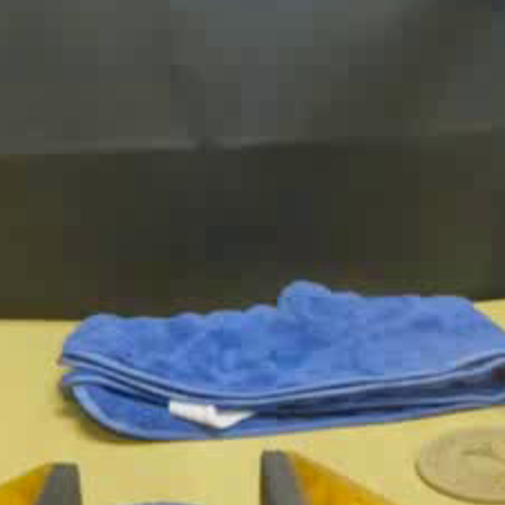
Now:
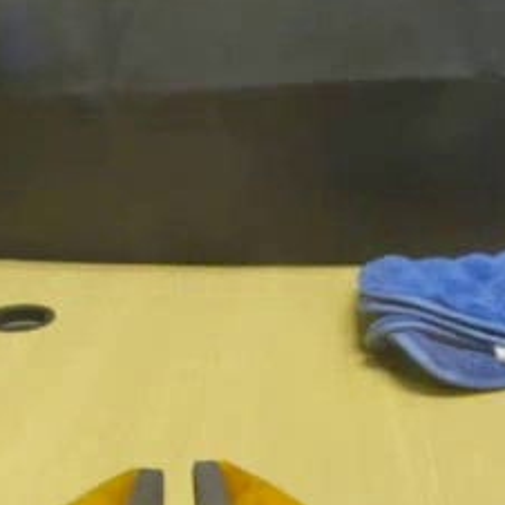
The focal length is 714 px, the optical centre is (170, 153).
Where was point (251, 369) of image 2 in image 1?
out of view
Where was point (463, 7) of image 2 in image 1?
[186, 79]
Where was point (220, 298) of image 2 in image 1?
out of view
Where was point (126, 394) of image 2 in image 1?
out of view
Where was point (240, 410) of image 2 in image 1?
out of view
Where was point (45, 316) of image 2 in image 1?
out of view
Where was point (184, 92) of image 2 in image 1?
out of view
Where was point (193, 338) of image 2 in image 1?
out of view
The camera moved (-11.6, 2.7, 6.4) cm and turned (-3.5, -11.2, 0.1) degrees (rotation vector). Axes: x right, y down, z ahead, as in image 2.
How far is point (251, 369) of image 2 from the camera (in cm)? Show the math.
In image 1: out of view, so can't triangulate
Depth by eye ≈ 45.3 cm
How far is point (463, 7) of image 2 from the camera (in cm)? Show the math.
In image 1: (186, 79)
Lens distortion: too large to triangulate
Depth by eye ≈ 58.5 cm
